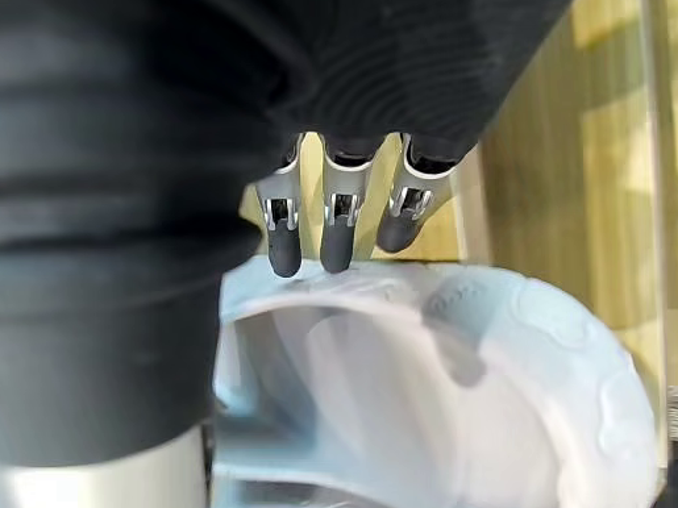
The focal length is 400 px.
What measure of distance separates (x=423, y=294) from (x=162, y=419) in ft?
0.300

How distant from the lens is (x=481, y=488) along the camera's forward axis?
0.127 m

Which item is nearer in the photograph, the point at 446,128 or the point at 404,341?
the point at 446,128

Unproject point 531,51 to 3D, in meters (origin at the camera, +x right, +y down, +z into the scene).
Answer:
(0.031, -0.033, 0.069)

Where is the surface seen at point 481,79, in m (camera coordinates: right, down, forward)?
(0.024, -0.029, 0.070)

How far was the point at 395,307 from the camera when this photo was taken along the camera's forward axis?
4.99 inches

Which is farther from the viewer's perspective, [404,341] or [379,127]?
[404,341]

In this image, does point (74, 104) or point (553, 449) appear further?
point (553, 449)

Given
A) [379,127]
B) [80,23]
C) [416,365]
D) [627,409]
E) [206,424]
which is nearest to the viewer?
[80,23]

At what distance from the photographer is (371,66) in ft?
0.205

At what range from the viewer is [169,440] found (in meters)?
0.050

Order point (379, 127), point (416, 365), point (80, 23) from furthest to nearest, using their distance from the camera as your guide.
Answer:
point (416, 365), point (379, 127), point (80, 23)

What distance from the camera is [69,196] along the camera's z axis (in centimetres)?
4.0

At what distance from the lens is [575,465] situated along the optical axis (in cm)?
10.7

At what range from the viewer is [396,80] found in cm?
6.7

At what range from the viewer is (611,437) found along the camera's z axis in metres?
0.105

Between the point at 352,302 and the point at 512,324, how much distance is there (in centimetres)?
4.9

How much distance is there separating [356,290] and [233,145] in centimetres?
9.2

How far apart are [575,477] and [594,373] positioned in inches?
1.14

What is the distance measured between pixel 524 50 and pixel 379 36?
0.085ft

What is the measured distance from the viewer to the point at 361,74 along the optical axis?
0.209 feet

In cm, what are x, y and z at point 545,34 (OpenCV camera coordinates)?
(3.2, -3.4, 6.6)

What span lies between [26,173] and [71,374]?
0.072ft
